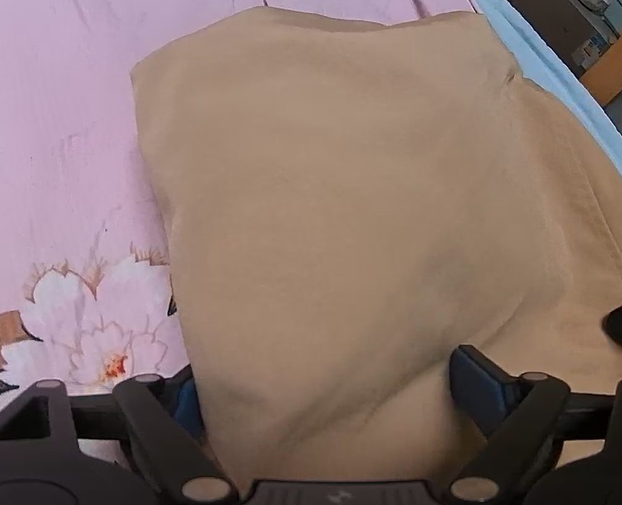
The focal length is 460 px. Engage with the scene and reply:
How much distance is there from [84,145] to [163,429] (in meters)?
0.166

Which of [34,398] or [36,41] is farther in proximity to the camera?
[36,41]

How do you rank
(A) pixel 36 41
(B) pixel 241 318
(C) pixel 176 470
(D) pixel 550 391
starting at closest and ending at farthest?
1. (C) pixel 176 470
2. (D) pixel 550 391
3. (B) pixel 241 318
4. (A) pixel 36 41

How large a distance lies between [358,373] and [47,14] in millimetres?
275

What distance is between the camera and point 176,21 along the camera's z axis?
256mm

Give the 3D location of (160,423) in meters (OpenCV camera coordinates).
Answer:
(-0.029, 0.032, 0.079)

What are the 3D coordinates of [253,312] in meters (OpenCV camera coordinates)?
(-0.014, 0.014, 0.110)

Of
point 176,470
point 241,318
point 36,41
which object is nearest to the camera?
point 176,470

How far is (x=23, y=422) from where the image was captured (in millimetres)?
77

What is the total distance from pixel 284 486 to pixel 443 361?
0.246 feet

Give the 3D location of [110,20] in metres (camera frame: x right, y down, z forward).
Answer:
(-0.127, -0.142, 0.237)

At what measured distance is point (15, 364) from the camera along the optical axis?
0.144 metres

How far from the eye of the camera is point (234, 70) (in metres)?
0.134

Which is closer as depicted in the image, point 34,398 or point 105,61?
point 34,398

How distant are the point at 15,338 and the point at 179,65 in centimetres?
11.9

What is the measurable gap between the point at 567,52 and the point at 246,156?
186.1 centimetres

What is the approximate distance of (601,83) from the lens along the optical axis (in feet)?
1.384

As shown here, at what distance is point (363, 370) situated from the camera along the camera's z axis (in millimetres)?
108

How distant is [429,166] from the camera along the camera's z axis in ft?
0.436

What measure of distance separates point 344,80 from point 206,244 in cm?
6.5

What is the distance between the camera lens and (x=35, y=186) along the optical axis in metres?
0.178

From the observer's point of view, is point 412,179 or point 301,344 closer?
point 301,344

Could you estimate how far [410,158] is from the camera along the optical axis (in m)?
0.131
